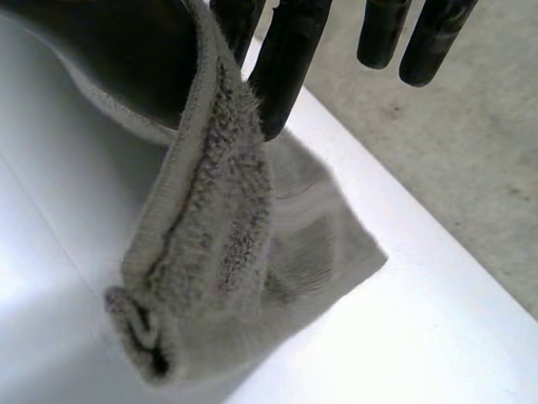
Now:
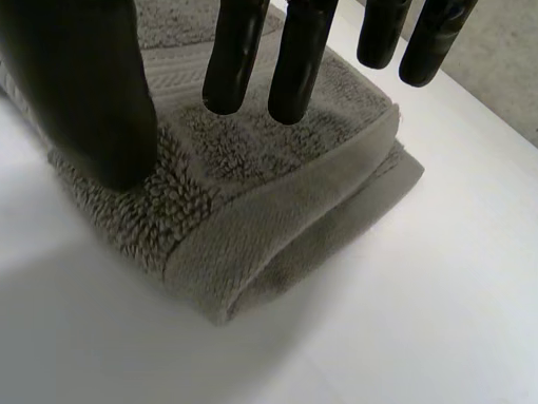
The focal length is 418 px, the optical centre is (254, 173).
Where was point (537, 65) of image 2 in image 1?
[456, 170]
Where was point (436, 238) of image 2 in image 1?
[347, 350]
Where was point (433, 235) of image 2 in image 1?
[345, 348]
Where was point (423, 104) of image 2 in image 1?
[356, 209]
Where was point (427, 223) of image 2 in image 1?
[342, 336]
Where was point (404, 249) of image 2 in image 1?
[319, 363]
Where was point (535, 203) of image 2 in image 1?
[441, 301]
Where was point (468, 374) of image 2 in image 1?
out of view
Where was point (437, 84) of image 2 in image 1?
[373, 183]
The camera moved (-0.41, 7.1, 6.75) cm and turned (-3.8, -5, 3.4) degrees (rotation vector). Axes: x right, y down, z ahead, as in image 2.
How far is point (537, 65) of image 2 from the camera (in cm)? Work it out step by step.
Match in image 1: (456, 170)
Lens distortion: small
Without the rotation = (456, 170) rotated by (3.8, 5, -3.4) degrees = (503, 128)
Shift in y = 128 − 65 = 63 px
Pixels from centre = 128 − 173 = -45 px
Depth = (focal length × move down − pixels from centre × move ahead) / shift = (418 × 7.1 − (-45) × 6.75) / 63 = (2967.8 − (-303.75)) / 63 = 3271.55 / 63 = 51.9 cm
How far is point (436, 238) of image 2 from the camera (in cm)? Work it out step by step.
Match in image 1: (347, 350)
Lens distortion: small
Without the rotation = (347, 350) rotated by (3.8, 5, -3.4) degrees = (393, 315)
Shift in y = 315 − 238 = 77 px
Pixels from centre = 315 − 173 = 142 px
Depth = (focal length × move down − pixels from centre × move ahead) / shift = (418 × 7.1 − 142 × 6.75) / 77 = (2967.8 − 958.5) / 77 = 2009.3 / 77 = 26.1 cm
